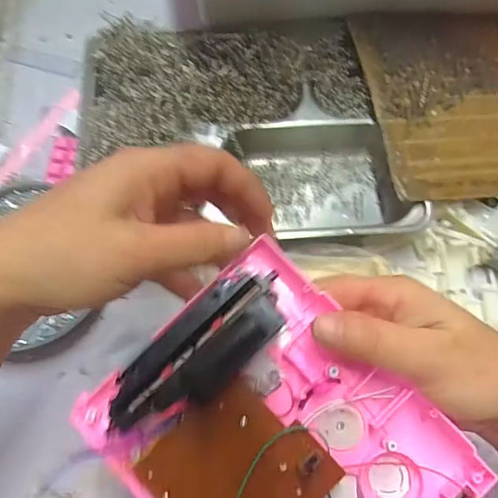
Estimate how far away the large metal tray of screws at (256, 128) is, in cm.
39.4
